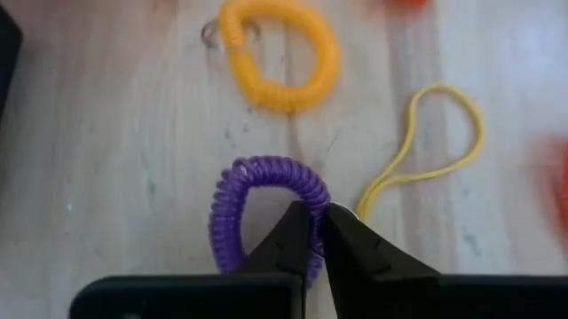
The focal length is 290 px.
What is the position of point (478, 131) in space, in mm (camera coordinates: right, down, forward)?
(95, -15, 141)

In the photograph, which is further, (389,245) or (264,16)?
(264,16)

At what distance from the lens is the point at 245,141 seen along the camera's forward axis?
13.1 centimetres

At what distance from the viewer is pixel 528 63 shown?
15.1cm

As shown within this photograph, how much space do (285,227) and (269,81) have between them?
0.075 metres

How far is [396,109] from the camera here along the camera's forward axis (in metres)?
0.140

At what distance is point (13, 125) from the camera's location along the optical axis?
0.403 feet

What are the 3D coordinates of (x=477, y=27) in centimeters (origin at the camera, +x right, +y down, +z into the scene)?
(10.2, -7.2, 15.2)

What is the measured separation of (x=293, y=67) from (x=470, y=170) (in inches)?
3.91

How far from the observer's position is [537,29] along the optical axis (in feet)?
0.507

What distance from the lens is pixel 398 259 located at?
65 mm

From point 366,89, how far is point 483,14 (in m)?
0.082

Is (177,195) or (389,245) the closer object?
(389,245)

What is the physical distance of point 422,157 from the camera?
0.449ft

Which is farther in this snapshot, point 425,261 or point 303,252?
point 425,261

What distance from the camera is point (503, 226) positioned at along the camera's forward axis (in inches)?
5.33

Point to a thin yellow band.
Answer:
[426,143]

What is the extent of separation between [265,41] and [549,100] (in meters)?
0.150
